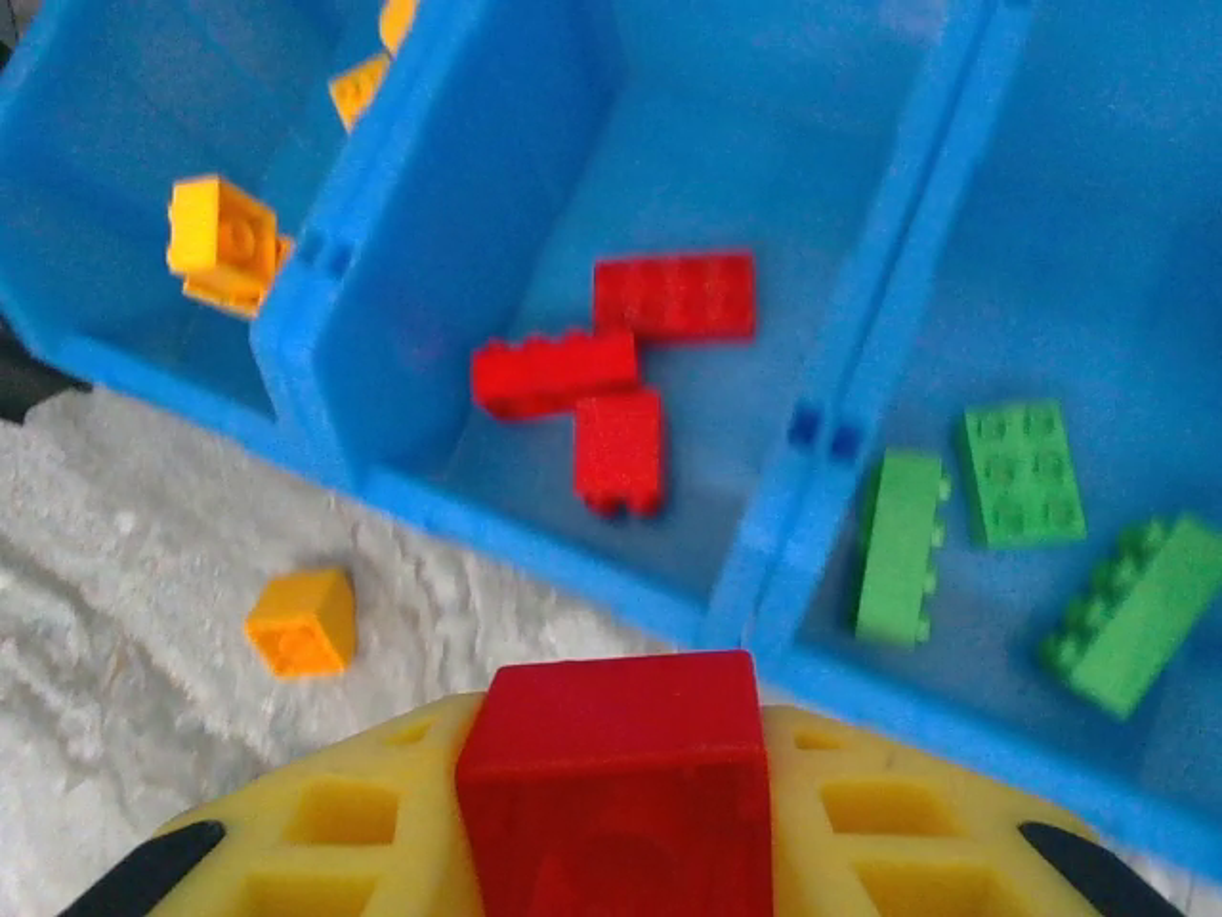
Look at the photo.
In terms of distance from the viewer, the orange-yellow brick located at 302,619 is, compared with the glossy hollow-bottomed red brick located at 613,774, farther.
Toward the blue bin located at 1075,285, the orange-yellow brick located at 302,619 must move in the image in this vertical direction: up.
To place the glossy hollow-bottomed red brick located at 613,774 at the green brick located at 1024,497, the robot would have to move it horizontally to the right in the image.
Camera depth of the blue bin located at 1075,285 relative to the glossy hollow-bottomed red brick located at 613,774: farther.
Vertical direction of the blue bin located at 1075,285 from the green brick located at 1024,497 in the frame: up
the way the blue bin located at 1075,285 has to move sideways to be horizontally centred in the shot: left.
